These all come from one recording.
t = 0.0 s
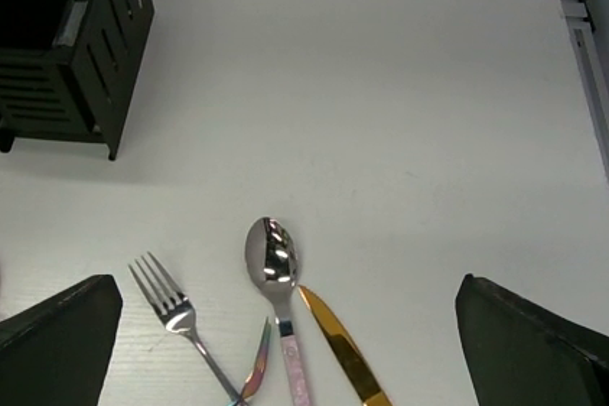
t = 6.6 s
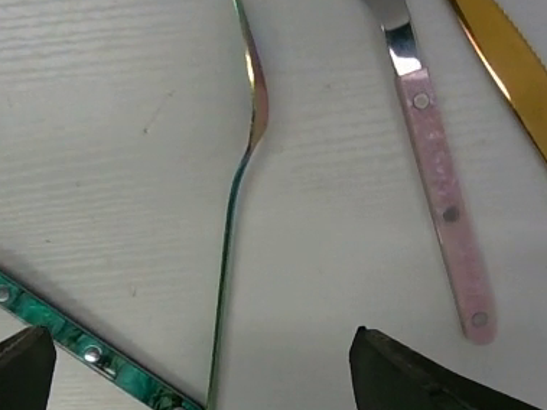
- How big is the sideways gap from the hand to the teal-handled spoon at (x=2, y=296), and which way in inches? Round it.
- From here, 3 inches left.
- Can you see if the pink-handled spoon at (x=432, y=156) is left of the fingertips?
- no
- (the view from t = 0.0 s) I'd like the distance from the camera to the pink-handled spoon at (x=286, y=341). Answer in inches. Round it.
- That's 17 inches.
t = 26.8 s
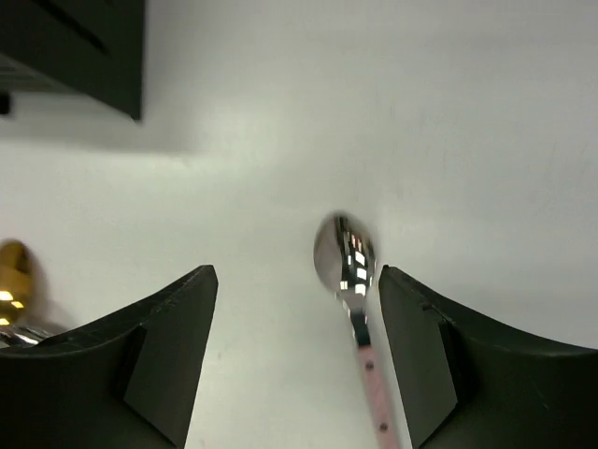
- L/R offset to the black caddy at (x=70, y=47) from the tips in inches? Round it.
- It comes to 5 inches left.
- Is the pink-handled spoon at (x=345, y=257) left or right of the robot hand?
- Hmm, right.
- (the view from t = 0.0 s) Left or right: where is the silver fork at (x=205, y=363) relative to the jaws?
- Left, no doubt.
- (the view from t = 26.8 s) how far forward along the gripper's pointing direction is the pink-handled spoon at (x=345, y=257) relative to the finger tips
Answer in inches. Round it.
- 2 inches or so.
